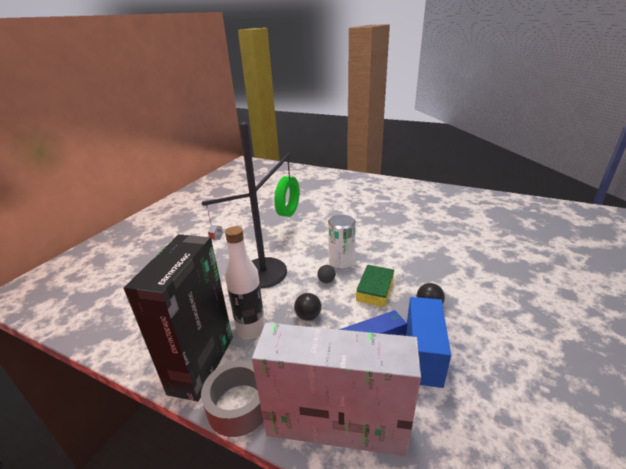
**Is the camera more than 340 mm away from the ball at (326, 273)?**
Yep

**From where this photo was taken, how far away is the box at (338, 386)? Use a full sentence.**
The distance between the lens and the box at (338, 386) is 458 mm.

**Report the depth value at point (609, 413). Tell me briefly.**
The image puts point (609, 413) at a depth of 556 mm.

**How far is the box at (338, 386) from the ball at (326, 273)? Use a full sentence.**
The straight-line distance between the box at (338, 386) and the ball at (326, 273) is 382 mm.

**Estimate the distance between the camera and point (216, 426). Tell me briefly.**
Point (216, 426) appears at a camera distance of 544 mm.

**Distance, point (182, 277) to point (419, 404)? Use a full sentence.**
Taking depth into account, point (182, 277) and point (419, 404) are 419 mm apart.

